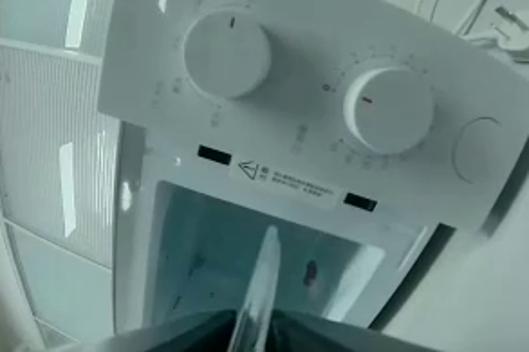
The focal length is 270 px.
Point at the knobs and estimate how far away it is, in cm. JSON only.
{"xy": [226, 58], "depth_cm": 11.5}
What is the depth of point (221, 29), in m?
0.11
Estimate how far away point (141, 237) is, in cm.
21.1
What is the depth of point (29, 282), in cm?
169.0
